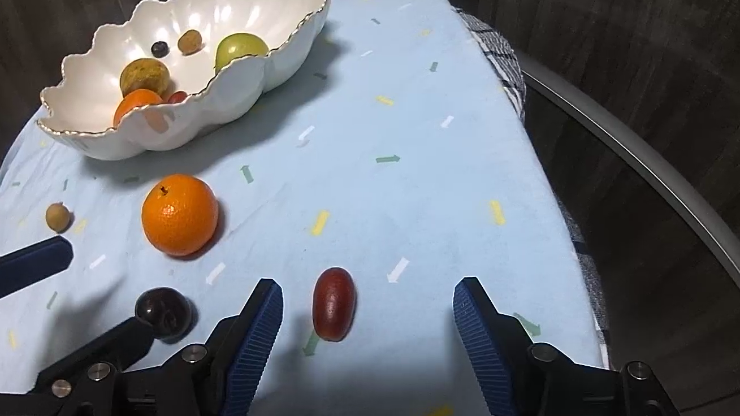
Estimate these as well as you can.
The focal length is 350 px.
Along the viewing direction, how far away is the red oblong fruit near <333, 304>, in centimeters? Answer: Measured from the camera, the red oblong fruit near <333, 304> is 14 centimeters away.
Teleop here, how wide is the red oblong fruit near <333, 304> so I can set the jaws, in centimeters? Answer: The width across the red oblong fruit near <333, 304> works out to 2 centimeters.
